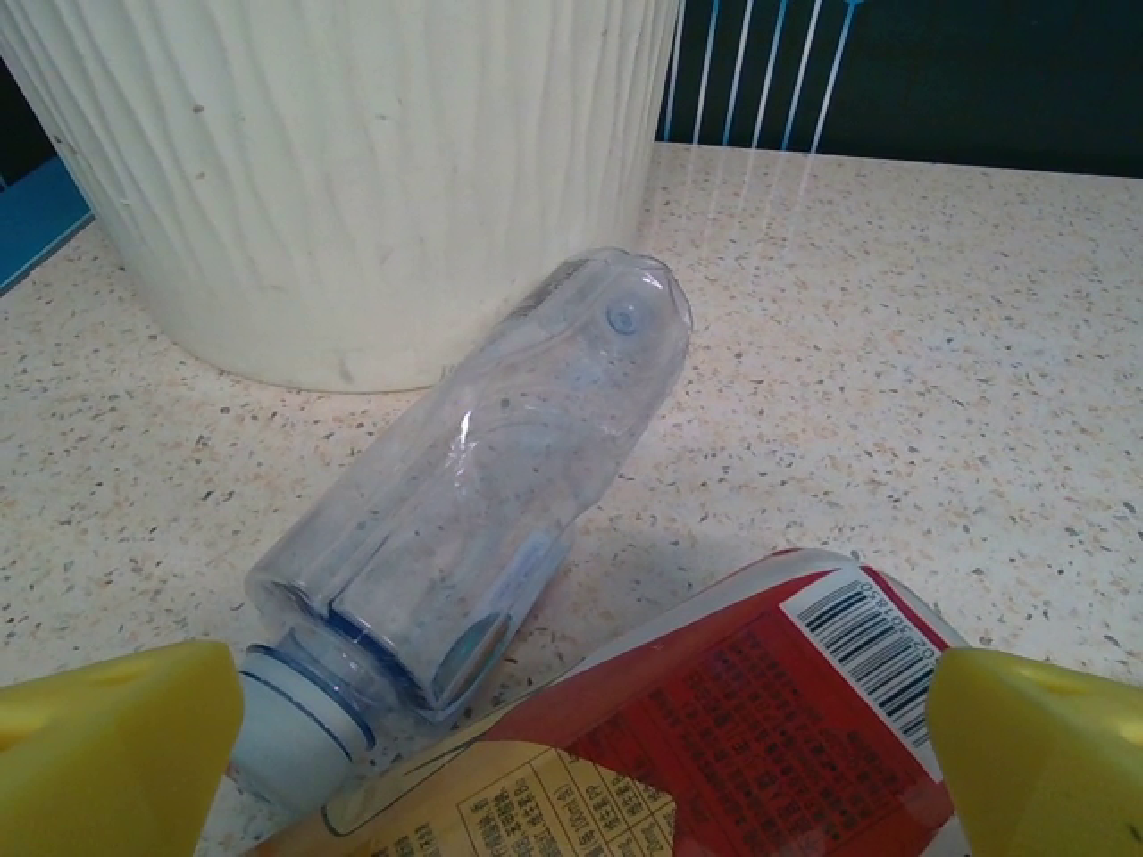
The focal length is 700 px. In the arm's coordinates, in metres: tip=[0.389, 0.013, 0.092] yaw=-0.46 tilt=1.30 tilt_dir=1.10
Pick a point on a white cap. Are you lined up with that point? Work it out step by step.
White cap: at (299, 745)
Spot straight below the gripper: (574, 740)
Gap right in the picture ≈ -0.050 m
Gap up in the picture ≈ 0.008 m
Picture right, in the arm's axes = (cos(yaw), sin(yaw)) = (cos(-0.46), sin(-0.46)) = (0.896, -0.444)
Picture up, in the arm's axes = (-sin(yaw), cos(yaw)) = (0.444, 0.896)
Move = gap right × picture right + gap up × picture up = -0.050 × (0.896, -0.444) + 0.008 × (0.444, 0.896) = (-0.041, 0.029) m
Goal = tip + move = (0.389, 0.013) + (-0.041, 0.029) = (0.348, 0.042) m
Length of the move = √((-0.041)² + 0.029²) = 0.050 m
Lined up (within 0.02 m)? 0.050 ≥ 0.02, so no
